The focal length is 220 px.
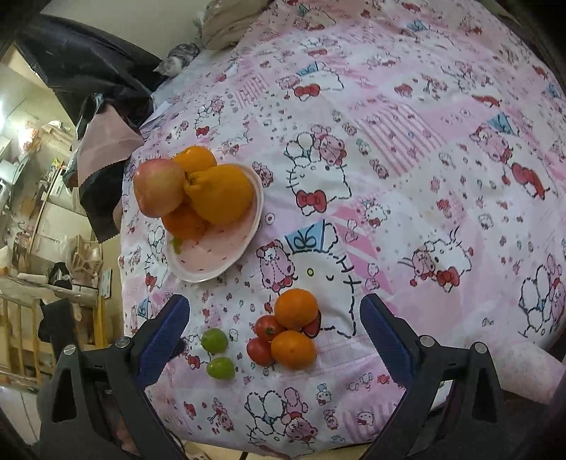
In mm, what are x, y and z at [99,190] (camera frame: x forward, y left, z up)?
(470, 503, 128)

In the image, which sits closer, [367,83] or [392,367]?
[392,367]

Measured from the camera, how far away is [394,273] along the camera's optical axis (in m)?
0.190

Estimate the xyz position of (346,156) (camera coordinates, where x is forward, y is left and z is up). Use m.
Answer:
(0.259, -0.093, 0.103)

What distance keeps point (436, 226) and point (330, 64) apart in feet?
1.188

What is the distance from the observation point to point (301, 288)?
0.789 feet

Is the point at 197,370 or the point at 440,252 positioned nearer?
the point at 440,252

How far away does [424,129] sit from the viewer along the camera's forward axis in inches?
7.89

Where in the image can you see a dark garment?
[88, 63]

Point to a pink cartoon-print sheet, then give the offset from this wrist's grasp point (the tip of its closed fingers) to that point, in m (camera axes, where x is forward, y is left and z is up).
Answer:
(424,176), offset (0.064, -0.165, 0.101)

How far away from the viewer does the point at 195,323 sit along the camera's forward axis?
29.1cm

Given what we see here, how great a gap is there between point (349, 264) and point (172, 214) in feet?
0.827

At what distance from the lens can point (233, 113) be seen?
1.398 feet

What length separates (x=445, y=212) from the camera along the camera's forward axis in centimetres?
17.2

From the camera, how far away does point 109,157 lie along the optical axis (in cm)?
48.5

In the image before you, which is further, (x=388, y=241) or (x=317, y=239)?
(x=317, y=239)

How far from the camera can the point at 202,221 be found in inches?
12.54

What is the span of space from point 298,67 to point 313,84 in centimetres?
9.6

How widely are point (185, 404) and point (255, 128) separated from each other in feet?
1.598
